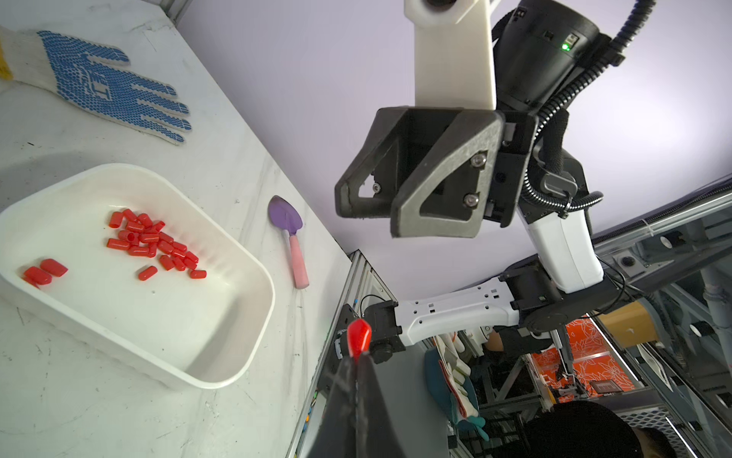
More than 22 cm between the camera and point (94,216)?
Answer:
Yes.
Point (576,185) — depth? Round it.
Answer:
23 cm.
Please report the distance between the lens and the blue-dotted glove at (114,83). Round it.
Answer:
39 cm.
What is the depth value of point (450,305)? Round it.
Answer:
44 cm.
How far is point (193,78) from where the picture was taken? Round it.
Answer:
54 cm.
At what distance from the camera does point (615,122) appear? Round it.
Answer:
54 cm.
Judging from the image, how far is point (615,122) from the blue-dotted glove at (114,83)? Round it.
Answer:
92 cm.
